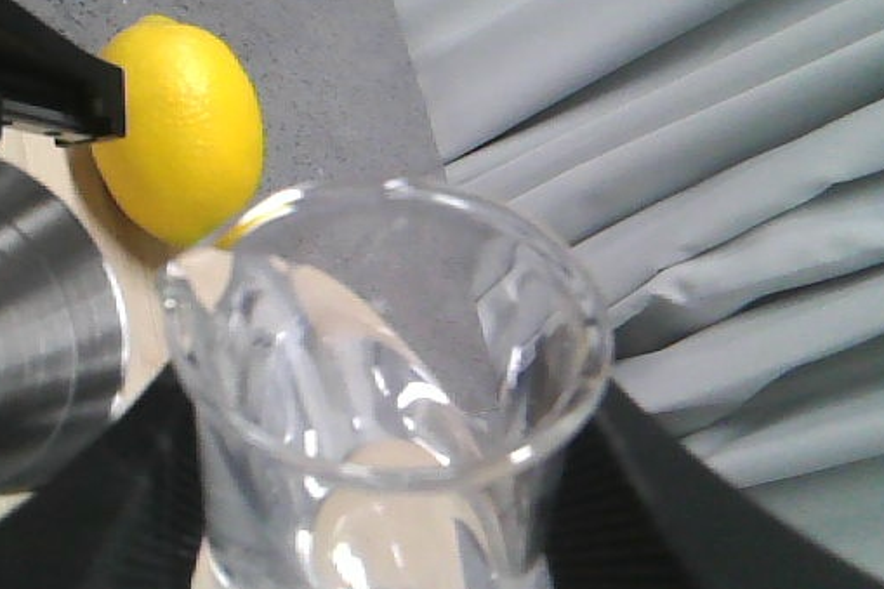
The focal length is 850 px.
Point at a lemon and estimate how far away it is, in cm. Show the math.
Position in the image: (184, 164)
Opposite edges: (169, 243), (190, 25)
Apparent span = sqrt((190 - 169)^2 + (243 - 25)^2) = 219 px
Physical span: about 8.1 cm
Distance from the camera = focal length * physical span / apparent span = 850 * 8.1 / 219 = 31.4 cm
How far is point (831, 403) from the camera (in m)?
0.54
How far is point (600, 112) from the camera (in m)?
0.66
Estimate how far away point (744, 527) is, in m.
0.07
